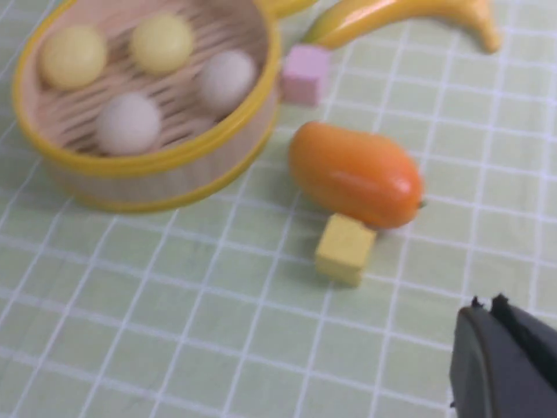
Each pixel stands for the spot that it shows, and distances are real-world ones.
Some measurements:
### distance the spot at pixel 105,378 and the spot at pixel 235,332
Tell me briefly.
Estimated: 9.7 centimeters.

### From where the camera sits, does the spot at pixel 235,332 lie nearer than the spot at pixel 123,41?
yes

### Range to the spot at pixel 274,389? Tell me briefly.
The depth is 35.6 centimeters.

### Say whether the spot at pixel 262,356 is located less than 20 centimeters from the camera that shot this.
no

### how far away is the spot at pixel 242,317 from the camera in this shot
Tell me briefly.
38.6 centimeters from the camera.

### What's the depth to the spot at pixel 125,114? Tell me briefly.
Estimated at 41.9 centimeters.

